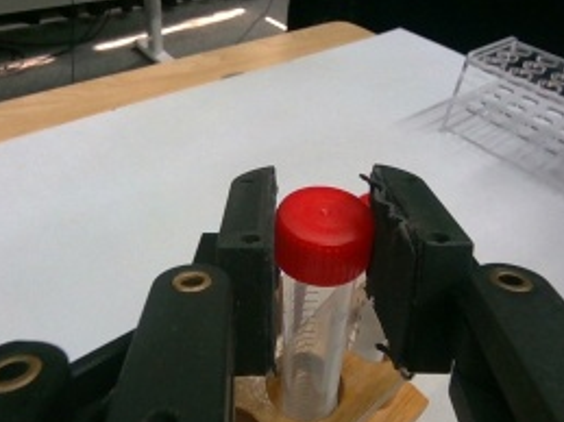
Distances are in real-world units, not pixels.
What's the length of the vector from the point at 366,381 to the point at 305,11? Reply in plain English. Around 60.9 inches.
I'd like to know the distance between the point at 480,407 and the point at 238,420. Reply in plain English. My estimate is 3.3 inches.
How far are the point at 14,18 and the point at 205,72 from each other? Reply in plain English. It's about 72.1 inches.
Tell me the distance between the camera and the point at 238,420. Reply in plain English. 5.3 inches.
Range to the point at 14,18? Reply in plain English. That's 74.5 inches.
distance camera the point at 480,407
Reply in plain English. About 2.8 inches.
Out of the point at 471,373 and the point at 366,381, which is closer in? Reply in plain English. The point at 471,373.
